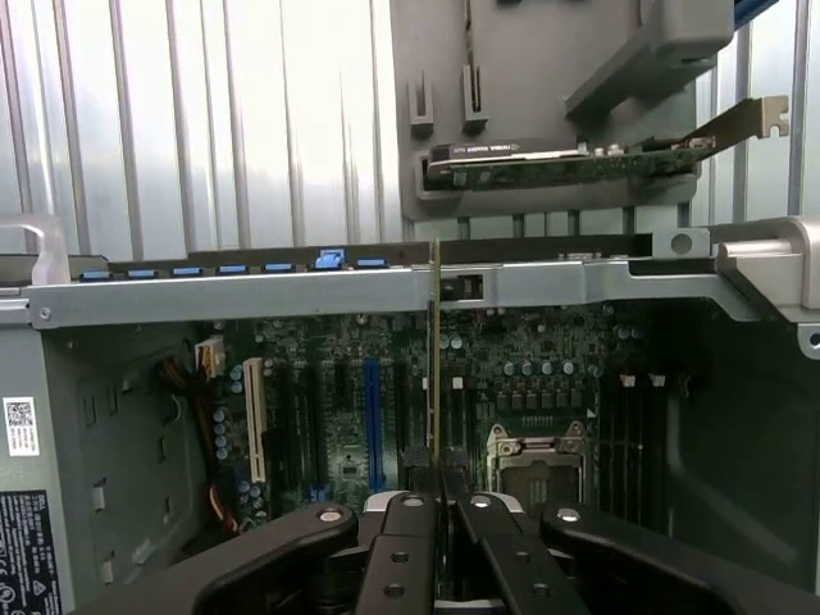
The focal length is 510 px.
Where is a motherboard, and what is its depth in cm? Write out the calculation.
Position in the image: (340, 391)
Endpoints: (212, 426), (600, 402)
Size in pixels = √((600 - 212)² + (426 - 402)²) = 389 px
True size ≈ 27.5 cm
Distance from the camera = focal length × true size / size in pixels = 510 × 27.5 / 389 = 36.1 cm
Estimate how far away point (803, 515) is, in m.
0.24
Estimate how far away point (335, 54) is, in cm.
35.0
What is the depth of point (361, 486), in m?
0.37
